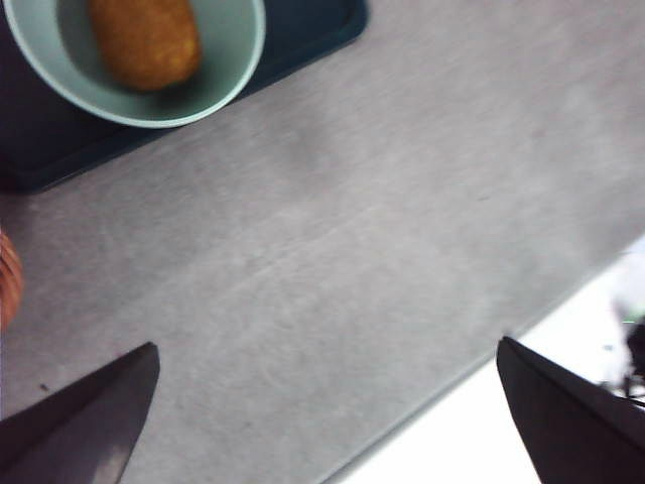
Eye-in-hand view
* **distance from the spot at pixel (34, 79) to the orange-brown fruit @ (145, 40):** 79mm
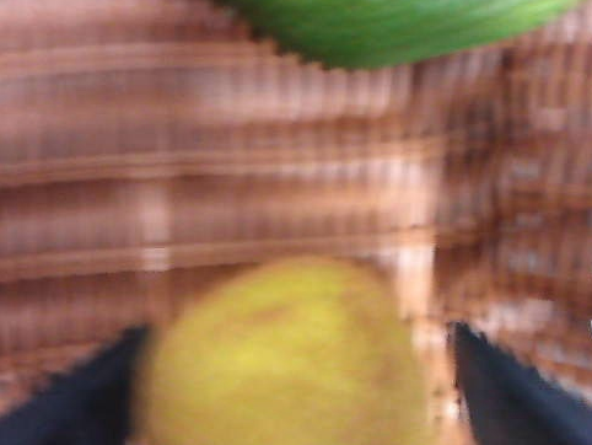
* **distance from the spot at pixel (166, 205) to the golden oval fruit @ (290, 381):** 57mm
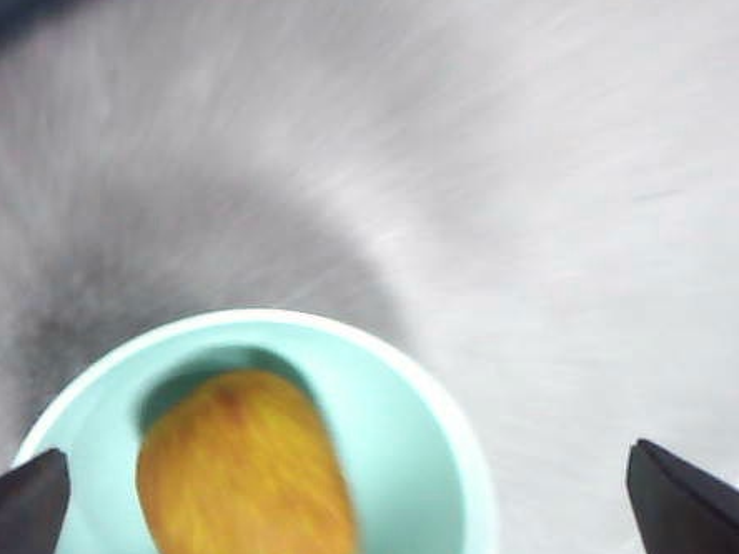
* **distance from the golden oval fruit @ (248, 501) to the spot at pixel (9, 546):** 106mm
